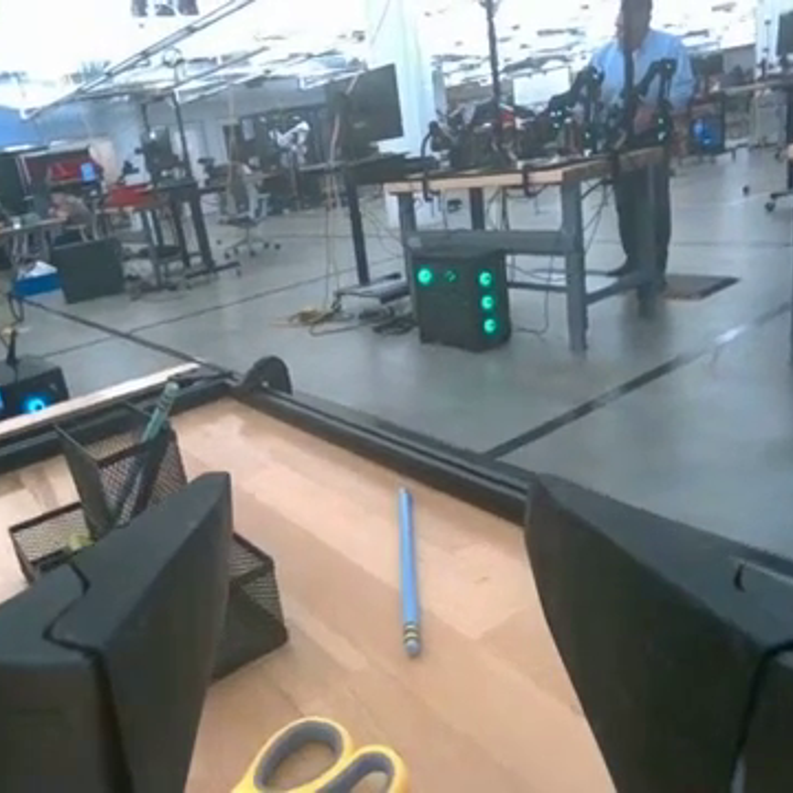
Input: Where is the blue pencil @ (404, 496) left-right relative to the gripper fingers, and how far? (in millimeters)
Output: 49 mm to the right
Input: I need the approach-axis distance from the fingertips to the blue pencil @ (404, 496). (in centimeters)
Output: 36.7 cm
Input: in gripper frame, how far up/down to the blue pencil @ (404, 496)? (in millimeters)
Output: 197 mm down
